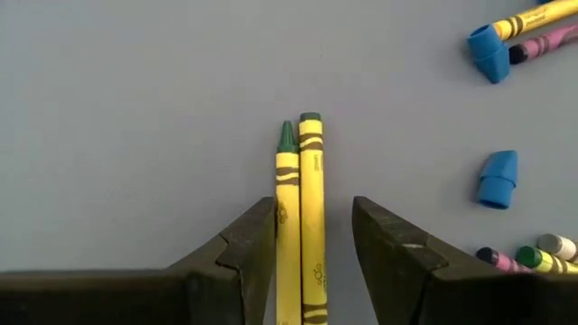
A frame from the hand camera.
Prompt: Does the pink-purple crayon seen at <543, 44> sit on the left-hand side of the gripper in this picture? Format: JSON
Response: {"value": false}

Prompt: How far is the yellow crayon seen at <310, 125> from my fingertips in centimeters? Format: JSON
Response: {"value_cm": 3.2}

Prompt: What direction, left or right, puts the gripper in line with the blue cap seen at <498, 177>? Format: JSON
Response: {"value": "right"}

